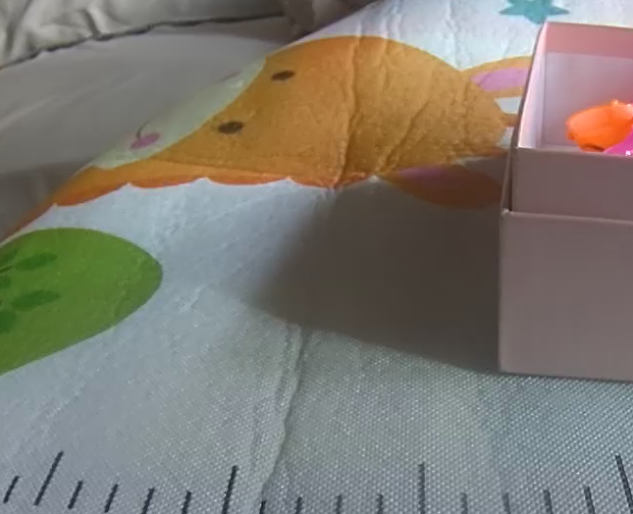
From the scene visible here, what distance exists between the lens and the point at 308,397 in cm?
21.1

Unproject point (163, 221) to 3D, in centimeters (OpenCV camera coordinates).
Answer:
(-7.0, -1.7, 33.0)

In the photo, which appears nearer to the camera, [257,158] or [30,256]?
[30,256]

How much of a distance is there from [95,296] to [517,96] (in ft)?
0.87

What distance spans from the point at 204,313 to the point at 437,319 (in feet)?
0.26

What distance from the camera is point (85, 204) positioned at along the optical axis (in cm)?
36.0

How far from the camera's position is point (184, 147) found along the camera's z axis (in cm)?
40.7

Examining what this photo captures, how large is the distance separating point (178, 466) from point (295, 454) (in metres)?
0.03

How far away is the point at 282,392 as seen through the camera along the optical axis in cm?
21.5

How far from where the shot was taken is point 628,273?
0.589ft

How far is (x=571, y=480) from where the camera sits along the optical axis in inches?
6.57

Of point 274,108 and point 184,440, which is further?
point 274,108

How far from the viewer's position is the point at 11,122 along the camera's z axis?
0.91 m

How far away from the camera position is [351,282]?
0.877 ft

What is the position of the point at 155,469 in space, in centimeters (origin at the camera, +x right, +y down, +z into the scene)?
(-4.5, 5.4, 18.8)

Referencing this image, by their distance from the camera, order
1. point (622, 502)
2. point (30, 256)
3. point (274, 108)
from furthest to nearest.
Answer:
point (274, 108), point (30, 256), point (622, 502)

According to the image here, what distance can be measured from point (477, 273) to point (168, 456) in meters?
0.13

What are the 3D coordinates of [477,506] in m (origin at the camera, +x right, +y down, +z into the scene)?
(0.037, 0.059, 0.165)

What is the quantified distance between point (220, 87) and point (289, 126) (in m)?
0.09

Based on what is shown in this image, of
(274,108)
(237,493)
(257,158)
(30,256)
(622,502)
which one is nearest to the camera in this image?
(622,502)

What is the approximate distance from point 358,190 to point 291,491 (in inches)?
7.30

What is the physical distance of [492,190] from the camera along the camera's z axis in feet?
1.07

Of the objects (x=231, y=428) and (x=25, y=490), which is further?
(x=231, y=428)
